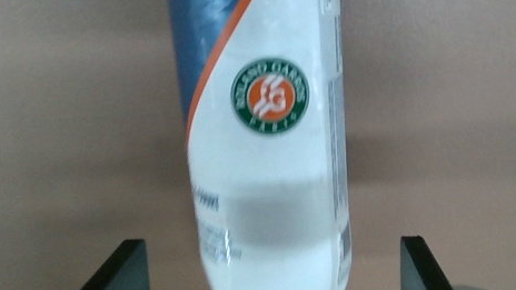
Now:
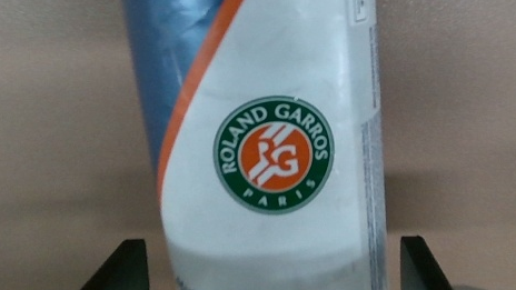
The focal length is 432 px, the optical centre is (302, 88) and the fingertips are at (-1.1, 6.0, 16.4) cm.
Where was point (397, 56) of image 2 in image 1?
[359, 42]
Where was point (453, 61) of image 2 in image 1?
[400, 47]
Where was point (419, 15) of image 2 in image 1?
[375, 11]
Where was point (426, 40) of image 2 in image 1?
[380, 31]
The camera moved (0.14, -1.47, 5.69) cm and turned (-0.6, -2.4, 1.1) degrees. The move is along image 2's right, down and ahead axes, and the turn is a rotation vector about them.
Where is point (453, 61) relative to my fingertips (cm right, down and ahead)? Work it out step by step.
In image 1: (400, 47)
Lens distortion: small
With the camera's turn undone = (400, 47) rotated by (0.6, 2.4, -1.1) degrees = (418, 40)
Disparity in x = 418 - 453 = -35 px
Pixels from centre = 418 - 302 = 116 px
Depth = (focal length * move right - pixels from centre * move ahead) / disparity = (432 * 0.14 - 116 * 5.69) / (-35) = (60.48 - 660.04) / (-35) = -599.56 / (-35) = 17.1 cm
Right of the camera = (x - centre x) * depth / focal length = (453 - 302) * 17.1 / 432 = 6.0 cm
Down from the camera = (y - centre y) * depth / focal length = (61 - 88) * 17.1 / 432 = -1.1 cm
From the fingertips = (right, down, depth) - fingertips = (6.0, -1.1, 17.1) - (-1.1, 6.0, 16.4) = (7.1, -7.1, 0.7) cm
Between the fingers? no
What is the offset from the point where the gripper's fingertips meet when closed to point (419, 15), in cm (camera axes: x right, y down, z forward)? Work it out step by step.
In image 1: (375, 11)
Lens distortion: small
With the camera's turn undone = (375, 11) rotated by (0.6, 2.4, -1.1) degrees = (392, 4)
Disparity in x = 392 - 419 = -27 px
Pixels from centre = 392 - 302 = 90 px
Depth = (focal length * move right - pixels from centre * move ahead) / disparity = (432 * 0.14 - 90 * 5.69) / (-27) = (60.48 - 512.1) / (-27) = -451.62 / (-27) = 16.7 cm
Right of the camera = (x - centre x) * depth / focal length = (419 - 302) * 16.7 / 432 = 4.5 cm
Down from the camera = (y - centre y) * depth / focal length = (15 - 88) * 16.7 / 432 = -2.8 cm
From the fingertips = (right, down, depth) - fingertips = (4.5, -2.8, 16.7) - (-1.1, 6.0, 16.4) = (5.6, -8.8, 0.3) cm
Between the fingers? no
